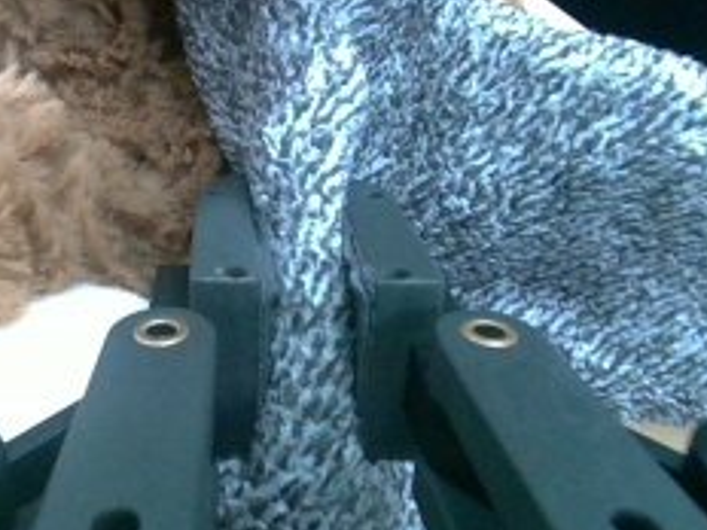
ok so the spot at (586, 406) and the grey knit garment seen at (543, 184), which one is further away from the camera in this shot The more distant is the grey knit garment seen at (543, 184).
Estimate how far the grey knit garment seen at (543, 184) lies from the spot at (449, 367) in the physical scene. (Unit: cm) About 6.2 cm apart.
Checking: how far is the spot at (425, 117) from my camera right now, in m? It's 0.119 m away.
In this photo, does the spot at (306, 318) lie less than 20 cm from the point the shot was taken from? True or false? true
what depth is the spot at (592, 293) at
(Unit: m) About 0.136 m from the camera.
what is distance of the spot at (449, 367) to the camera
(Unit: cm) Its depth is about 7.3 cm.
